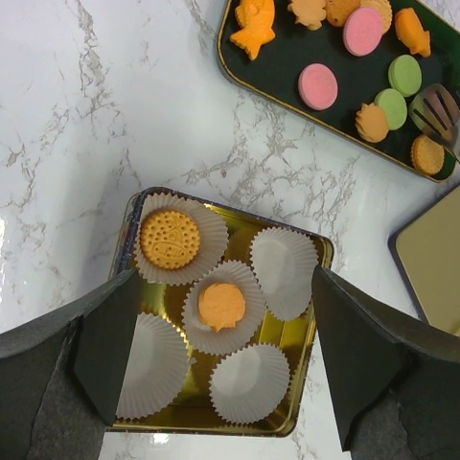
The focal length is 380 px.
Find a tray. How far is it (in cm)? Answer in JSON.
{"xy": [297, 47], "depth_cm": 36.4}
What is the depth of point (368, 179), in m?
0.410
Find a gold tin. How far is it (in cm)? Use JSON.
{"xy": [453, 259], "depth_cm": 47.0}
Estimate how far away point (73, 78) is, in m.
0.285
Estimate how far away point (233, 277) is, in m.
0.312
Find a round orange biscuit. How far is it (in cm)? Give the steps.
Location: (170, 237)
Opposite edges: (170, 210), (170, 269)
Span in pixels = 269 - 210 = 59 px
Physical span ≈ 4.7 cm
Distance = focal length · physical span / span in pixels = 380 · 4.7 / 59 = 30.3 cm
